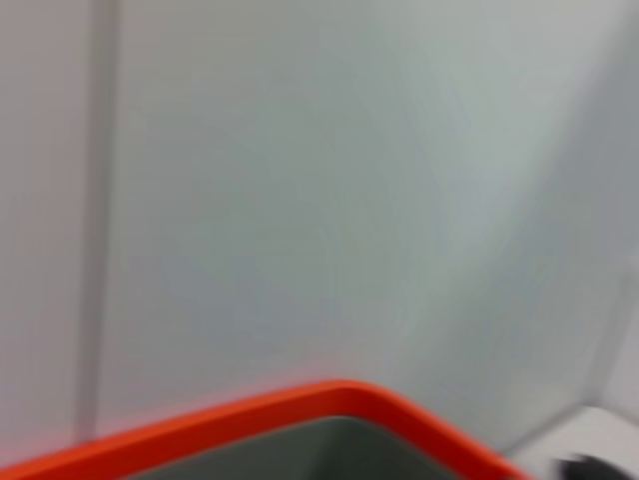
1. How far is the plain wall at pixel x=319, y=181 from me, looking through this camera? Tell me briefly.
From the viewpoint of this photo, the plain wall at pixel x=319, y=181 is 373 millimeters away.
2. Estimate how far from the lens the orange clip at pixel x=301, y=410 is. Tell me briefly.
The camera is separated from the orange clip at pixel x=301, y=410 by 404 millimeters.
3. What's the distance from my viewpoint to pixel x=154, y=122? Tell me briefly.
Pixel x=154, y=122 has a depth from the camera of 287 millimeters.
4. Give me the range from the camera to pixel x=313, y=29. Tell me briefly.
Relative to the camera, pixel x=313, y=29 sits at a depth of 334 millimeters.
